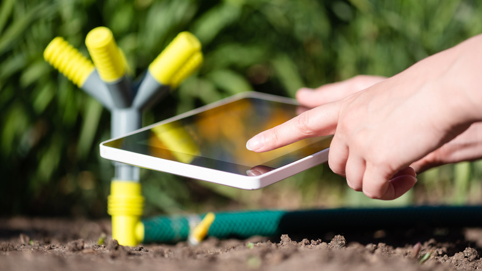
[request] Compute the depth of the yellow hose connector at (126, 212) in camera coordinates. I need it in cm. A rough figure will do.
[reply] 58 cm
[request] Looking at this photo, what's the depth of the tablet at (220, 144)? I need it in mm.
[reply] 586 mm
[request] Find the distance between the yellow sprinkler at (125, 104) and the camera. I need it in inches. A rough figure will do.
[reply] 24 in
